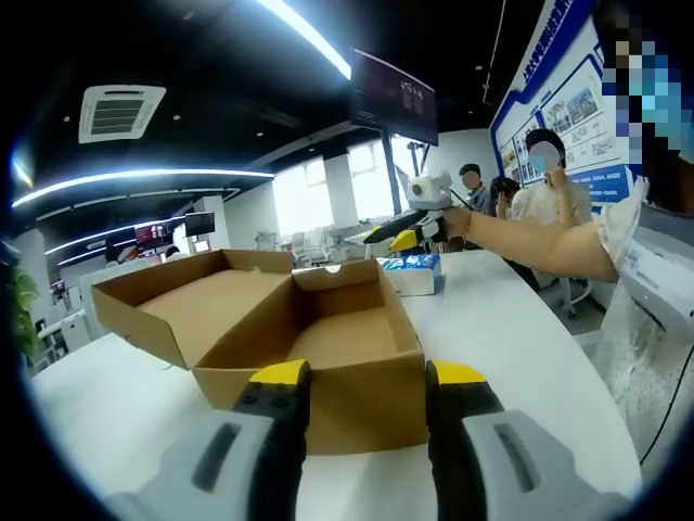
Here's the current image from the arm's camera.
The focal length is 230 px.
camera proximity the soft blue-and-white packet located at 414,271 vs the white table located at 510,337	the white table
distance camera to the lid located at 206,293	24 cm
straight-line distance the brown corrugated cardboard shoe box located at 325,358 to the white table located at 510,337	23 cm
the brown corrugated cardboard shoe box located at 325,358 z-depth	25 cm
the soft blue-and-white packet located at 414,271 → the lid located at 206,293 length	35 cm
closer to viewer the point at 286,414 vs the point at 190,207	the point at 286,414
